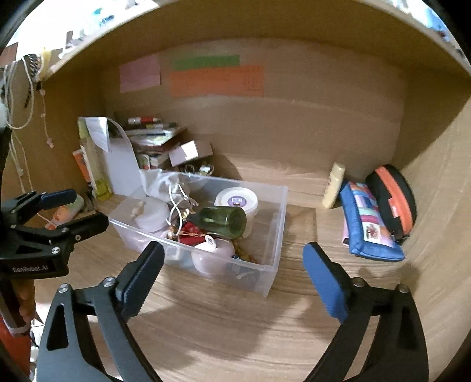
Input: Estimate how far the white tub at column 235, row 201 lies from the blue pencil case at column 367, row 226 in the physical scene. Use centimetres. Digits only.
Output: 22.1
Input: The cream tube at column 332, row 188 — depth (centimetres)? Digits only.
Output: 33.2
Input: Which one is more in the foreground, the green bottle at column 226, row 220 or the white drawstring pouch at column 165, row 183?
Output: green bottle
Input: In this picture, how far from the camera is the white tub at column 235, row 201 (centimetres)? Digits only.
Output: 27.9
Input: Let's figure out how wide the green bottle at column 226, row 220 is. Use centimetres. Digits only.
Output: 3.8
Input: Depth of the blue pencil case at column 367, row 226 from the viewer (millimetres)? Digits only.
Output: 227
